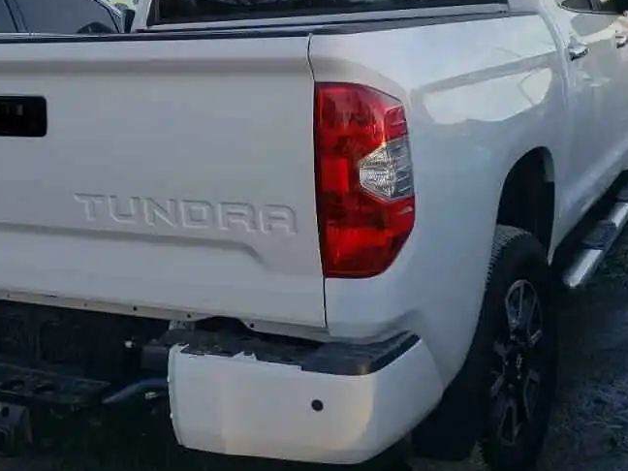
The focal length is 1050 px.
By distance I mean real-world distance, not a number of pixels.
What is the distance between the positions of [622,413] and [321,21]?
6.72 feet

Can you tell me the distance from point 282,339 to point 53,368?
2.72ft

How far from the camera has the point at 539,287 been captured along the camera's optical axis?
12.3ft

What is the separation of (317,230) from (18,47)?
3.37 ft

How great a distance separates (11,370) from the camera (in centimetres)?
326

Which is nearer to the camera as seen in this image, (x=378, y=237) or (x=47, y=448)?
(x=378, y=237)

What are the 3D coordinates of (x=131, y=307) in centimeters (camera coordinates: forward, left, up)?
(300, 53, -21)

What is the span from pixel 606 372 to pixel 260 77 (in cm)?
288

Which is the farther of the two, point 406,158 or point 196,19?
point 196,19

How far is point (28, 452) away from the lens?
3.43 meters

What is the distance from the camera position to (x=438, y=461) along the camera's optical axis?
3425 millimetres

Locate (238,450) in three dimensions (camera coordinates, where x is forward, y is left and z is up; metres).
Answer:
(2.78, 0.20, -0.56)

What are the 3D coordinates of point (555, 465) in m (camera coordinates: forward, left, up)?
(3.97, -0.89, -0.85)

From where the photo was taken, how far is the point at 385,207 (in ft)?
8.77

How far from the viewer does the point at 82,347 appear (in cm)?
320

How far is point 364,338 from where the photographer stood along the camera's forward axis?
2746mm

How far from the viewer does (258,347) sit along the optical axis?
2.80 metres

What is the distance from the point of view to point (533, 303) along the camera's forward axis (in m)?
3.75

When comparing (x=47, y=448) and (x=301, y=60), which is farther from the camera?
(x=47, y=448)

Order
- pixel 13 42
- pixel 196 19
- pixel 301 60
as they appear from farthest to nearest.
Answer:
pixel 196 19 → pixel 13 42 → pixel 301 60

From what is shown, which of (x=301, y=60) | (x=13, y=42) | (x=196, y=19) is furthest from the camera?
(x=196, y=19)

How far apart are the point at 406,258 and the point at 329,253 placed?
0.21 meters

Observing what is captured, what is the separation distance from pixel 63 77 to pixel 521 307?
5.78 feet
